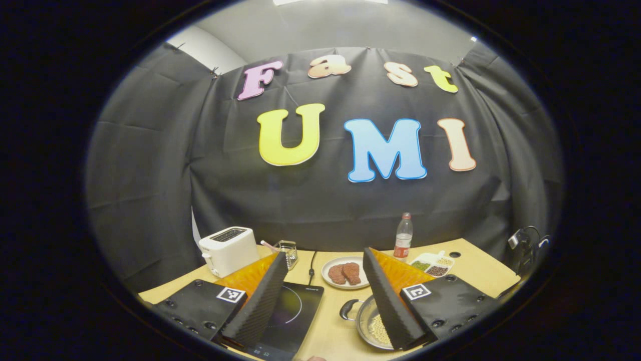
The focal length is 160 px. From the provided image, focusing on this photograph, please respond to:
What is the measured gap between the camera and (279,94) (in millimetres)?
720

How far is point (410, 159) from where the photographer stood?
2.005 ft

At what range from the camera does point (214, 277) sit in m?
0.413

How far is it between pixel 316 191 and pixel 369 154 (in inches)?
11.72

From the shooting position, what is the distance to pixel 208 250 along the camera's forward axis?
39.3cm

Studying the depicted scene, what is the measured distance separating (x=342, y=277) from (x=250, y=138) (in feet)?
2.648

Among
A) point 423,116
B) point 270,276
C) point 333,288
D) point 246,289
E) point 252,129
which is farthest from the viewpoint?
point 252,129

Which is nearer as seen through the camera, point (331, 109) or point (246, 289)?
point (246, 289)

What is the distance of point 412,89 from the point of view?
0.600m

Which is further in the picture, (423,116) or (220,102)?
(220,102)

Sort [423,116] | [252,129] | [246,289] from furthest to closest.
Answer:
[252,129], [423,116], [246,289]

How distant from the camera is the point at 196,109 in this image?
73.2 centimetres

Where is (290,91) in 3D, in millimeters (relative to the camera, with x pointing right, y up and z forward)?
(-161, 562, 714)

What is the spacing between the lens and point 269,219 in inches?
28.78

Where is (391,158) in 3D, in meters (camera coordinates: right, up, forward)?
(0.305, 0.126, 0.632)

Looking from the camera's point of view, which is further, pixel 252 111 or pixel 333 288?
pixel 252 111

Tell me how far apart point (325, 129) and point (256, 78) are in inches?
25.74

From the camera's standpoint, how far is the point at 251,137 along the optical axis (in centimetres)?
72.9

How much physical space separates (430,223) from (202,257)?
4.227 feet

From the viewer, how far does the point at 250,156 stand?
730 millimetres

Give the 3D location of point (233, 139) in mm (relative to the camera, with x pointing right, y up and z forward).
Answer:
(-473, 272, 741)

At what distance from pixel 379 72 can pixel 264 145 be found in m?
0.787

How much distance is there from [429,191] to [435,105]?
51.0 centimetres
